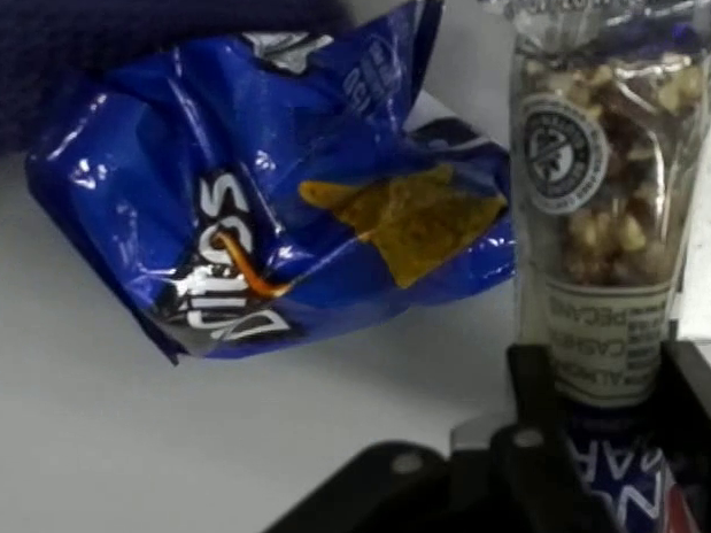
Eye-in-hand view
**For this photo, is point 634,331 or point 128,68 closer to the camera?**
point 634,331

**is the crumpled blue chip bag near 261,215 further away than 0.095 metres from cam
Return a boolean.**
true

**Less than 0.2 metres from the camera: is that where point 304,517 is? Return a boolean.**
true

